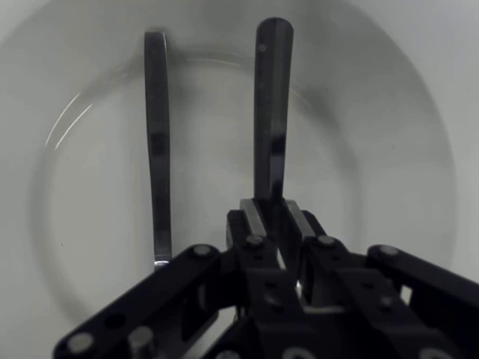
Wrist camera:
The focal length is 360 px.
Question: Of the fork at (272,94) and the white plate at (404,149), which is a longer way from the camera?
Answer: The white plate.

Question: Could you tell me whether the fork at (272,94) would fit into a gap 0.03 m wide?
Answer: Yes.

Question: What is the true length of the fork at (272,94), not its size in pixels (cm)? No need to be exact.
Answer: 8 cm.

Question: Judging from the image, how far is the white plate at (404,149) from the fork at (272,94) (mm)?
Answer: 78 mm.

